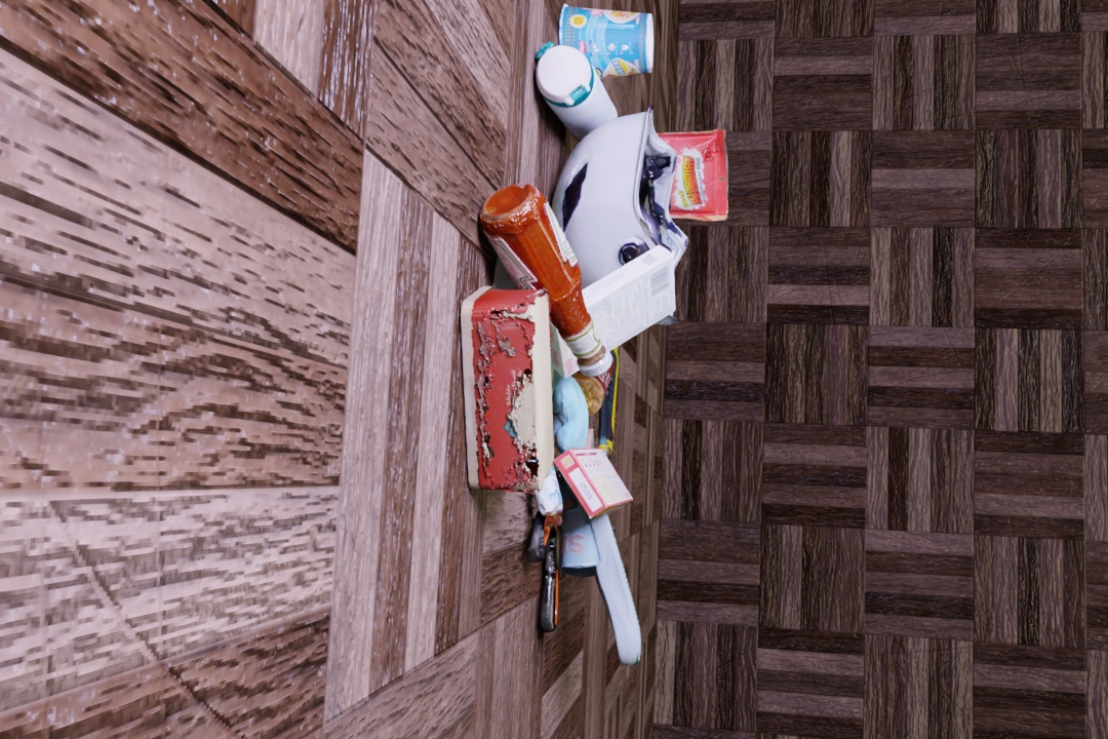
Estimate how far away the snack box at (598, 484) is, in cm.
110.1
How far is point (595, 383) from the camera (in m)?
1.252
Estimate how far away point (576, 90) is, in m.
1.058
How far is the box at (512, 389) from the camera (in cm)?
80.9
